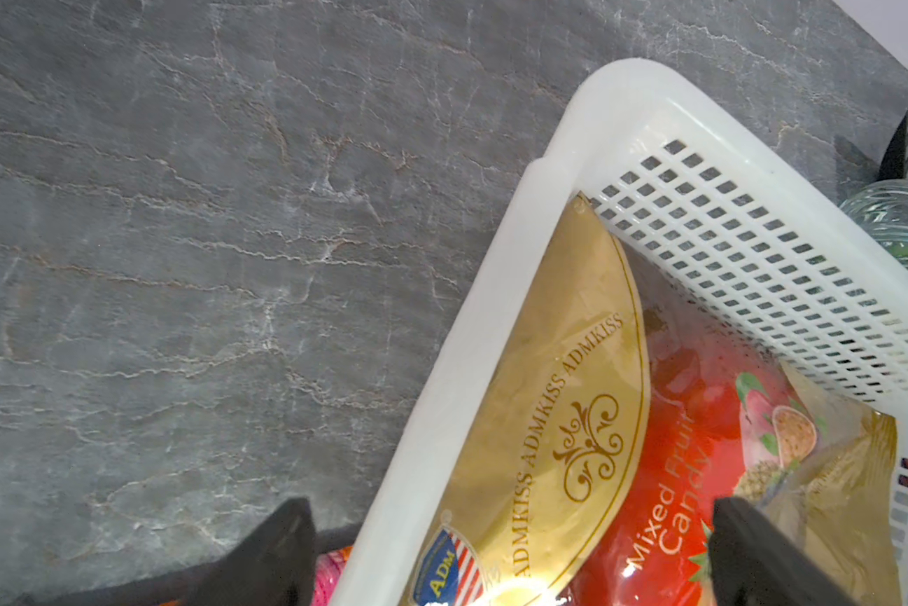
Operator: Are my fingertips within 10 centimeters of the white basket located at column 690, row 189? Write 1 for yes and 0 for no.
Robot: 0
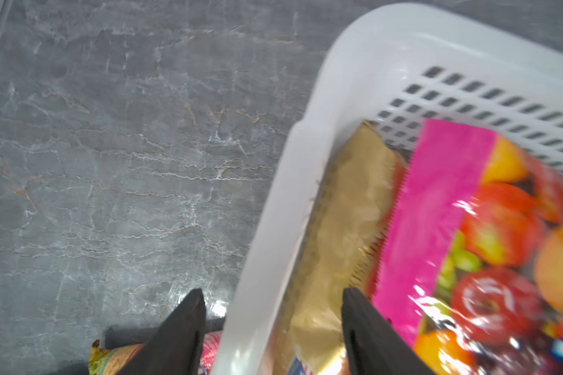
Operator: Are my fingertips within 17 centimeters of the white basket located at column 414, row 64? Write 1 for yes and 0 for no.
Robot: 1
